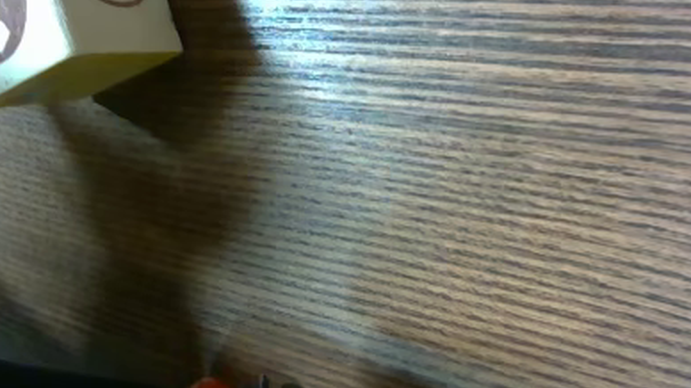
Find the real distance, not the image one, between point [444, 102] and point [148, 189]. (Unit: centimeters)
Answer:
I'd say 6.6 centimetres.
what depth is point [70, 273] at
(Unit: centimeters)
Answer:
Point [70, 273] sits about 13.8 centimetres away.
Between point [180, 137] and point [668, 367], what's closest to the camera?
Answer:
point [668, 367]
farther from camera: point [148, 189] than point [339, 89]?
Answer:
yes
